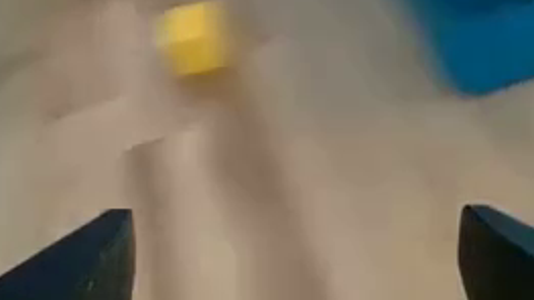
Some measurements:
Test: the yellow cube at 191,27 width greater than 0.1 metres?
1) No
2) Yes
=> 1) No
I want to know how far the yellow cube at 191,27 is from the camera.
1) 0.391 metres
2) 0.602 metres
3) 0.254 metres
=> 1) 0.391 metres
